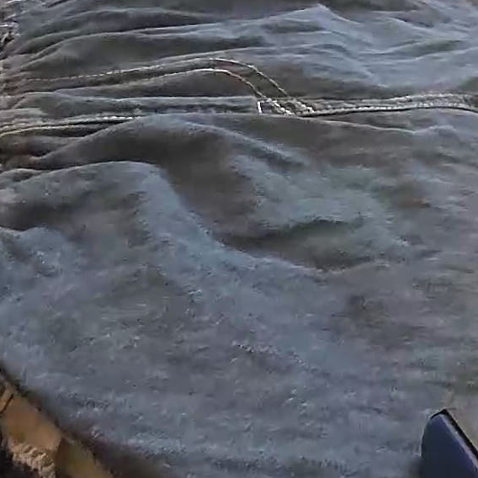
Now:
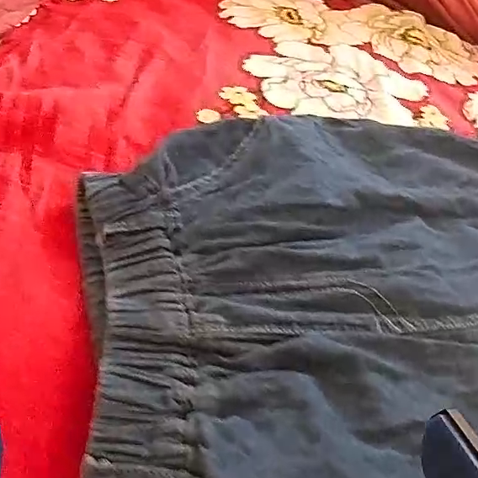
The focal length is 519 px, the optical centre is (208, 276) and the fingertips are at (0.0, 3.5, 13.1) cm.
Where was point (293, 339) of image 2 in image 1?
[130, 123]
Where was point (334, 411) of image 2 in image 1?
[186, 209]
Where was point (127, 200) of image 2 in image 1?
out of view
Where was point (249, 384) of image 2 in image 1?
[59, 182]
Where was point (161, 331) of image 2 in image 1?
out of view
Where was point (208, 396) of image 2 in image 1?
out of view
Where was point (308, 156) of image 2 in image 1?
out of view
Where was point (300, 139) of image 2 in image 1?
out of view
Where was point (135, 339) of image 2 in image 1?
out of view
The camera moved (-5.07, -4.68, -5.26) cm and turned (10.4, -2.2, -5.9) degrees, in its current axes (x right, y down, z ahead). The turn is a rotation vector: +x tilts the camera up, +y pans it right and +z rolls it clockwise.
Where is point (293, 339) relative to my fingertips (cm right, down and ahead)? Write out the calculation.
In image 1: (130, 123)
Lens distortion: small
Without the rotation = (130, 123) rotated by (-10.4, 2.2, 5.9) degrees = (163, 216)
Shift in x = 163 - 293 = -130 px
Pixels from centre = 163 - 208 = -45 px
Depth = (focal length × move right - pixels from centre × move ahead) / shift = (519 × (-5.07) - (-45) × (-5.26)) / (-130) = (-2631.33 - 236.7) / (-130) = -2868.03 / (-130) = 22.1 cm
Right of the camera = (x - centre x) × depth / focal length = (293 - 208) × 22.1 / 519 = 3.6 cm
Down from the camera = (y - centre y) × depth / focal length = (339 - 276) × 22.1 / 519 = 2.7 cm
Offset = (right, down, depth) - fingertips = (3.6, 2.7, 22.1) - (0.0, 3.5, 13.1) = (3.6, -0.8, 9.0) cm
Between the fingers? no
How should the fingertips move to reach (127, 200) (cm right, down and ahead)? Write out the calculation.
In image 1: out of view, so can't triangulate
Depth ≈ 26.4 cm
Right of the camera = (x - centre x) × depth / focal length = (127 - 208) × 26.4 / 519 = -4.1 cm
Down from the camera = (y - centre y) × depth / focal length = (200 - 276) × 26.4 / 519 = -3.9 cm
Offset = (right, down, depth) - fingertips = (-4.1, -3.9, 26.4) - (0.0, 3.5, 13.1) = (-4.1, -7.4, 13.3) cm
Between the fingers? no
